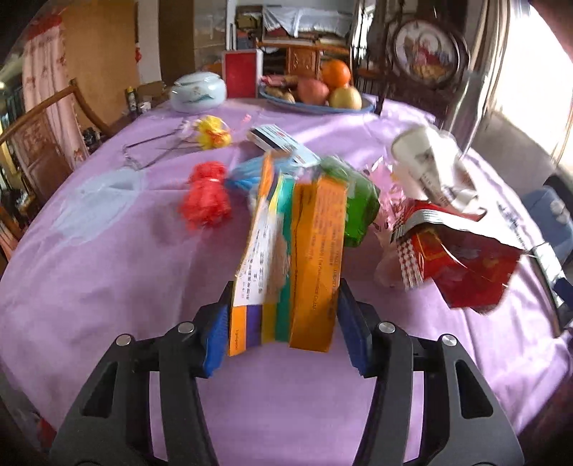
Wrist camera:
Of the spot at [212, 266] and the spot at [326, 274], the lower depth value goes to the spot at [326, 274].
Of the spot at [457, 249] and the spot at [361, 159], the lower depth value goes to the spot at [457, 249].
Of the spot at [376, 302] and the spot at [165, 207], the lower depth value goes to the spot at [376, 302].
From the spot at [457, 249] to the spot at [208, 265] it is 17.2cm.
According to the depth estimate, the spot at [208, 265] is 16.2cm from the camera.
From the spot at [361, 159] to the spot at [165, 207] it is 26.6cm.
